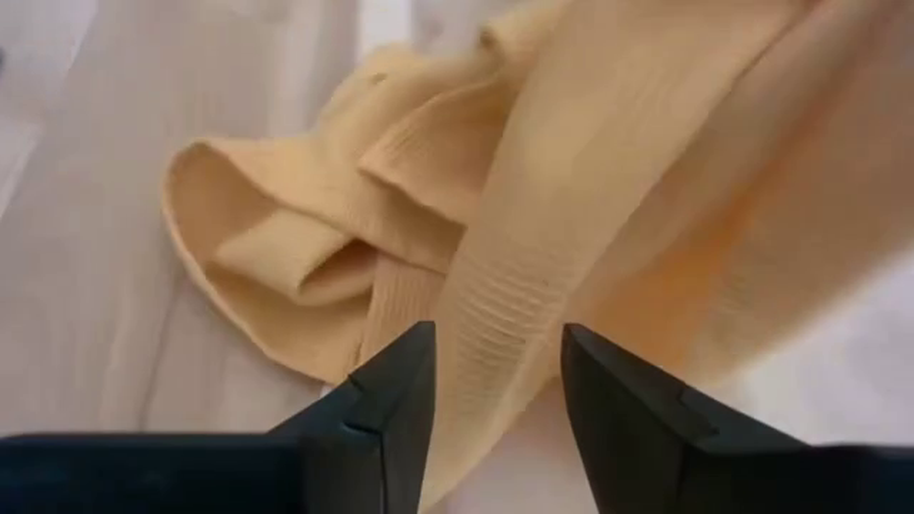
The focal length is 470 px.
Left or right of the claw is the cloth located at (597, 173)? Going by the photo, right.
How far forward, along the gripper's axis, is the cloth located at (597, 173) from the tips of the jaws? About 0.024 metres along the axis.
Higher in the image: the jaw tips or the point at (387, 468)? The jaw tips are higher in the image.
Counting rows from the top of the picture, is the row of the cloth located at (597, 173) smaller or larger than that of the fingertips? The row number is smaller for the cloth located at (597, 173).
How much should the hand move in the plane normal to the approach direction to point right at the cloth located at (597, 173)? It's 0.025 metres to the right and 0.035 metres up.
